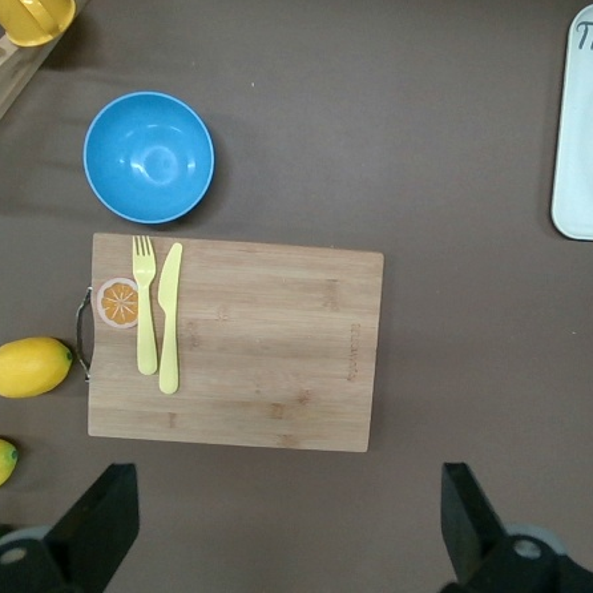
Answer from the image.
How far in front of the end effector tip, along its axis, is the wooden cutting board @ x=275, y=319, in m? Approximately 0.425 m.
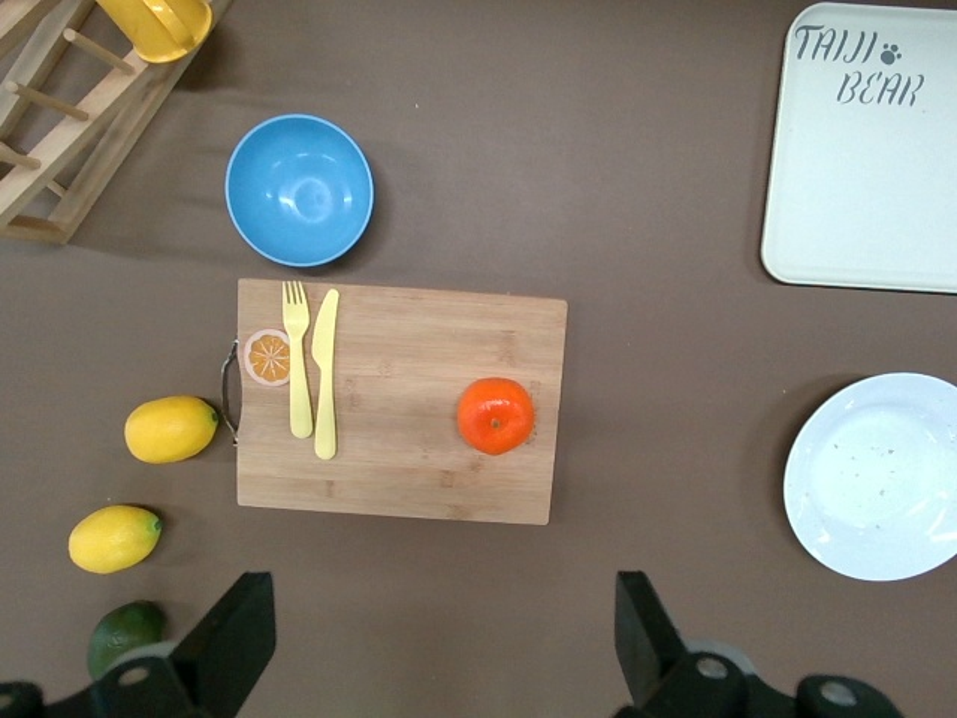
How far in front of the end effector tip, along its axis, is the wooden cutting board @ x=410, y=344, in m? Approximately 0.424 m.
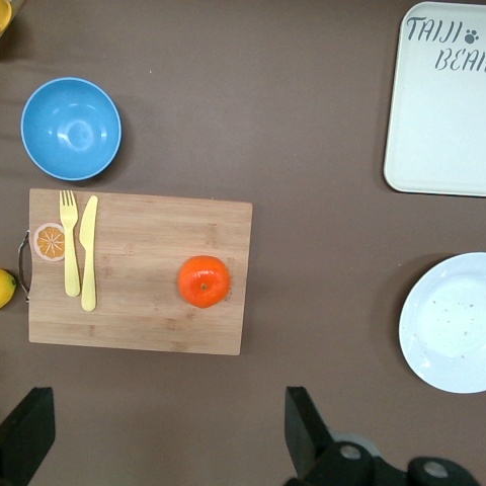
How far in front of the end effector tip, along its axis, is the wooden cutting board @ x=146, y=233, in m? Approximately 0.424 m.
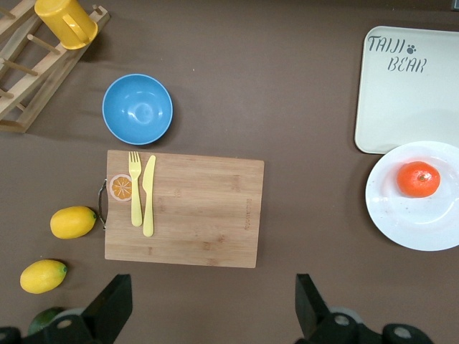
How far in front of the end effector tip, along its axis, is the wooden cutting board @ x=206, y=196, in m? Approximately 0.425 m.
